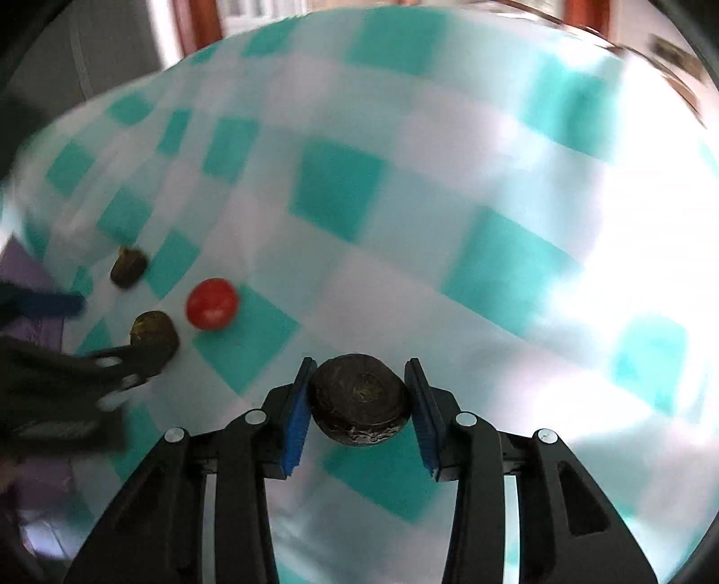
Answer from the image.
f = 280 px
The nearer to the camera, of the checked cloth located at 450,202 and point 354,218, is the checked cloth located at 450,202.
The distance of the checked cloth located at 450,202 from the red fruit located at 211,304 is about 14.3 cm.
Point 129,314 and the red fruit located at 211,304 differ in depth, and the closer of them is the red fruit located at 211,304.
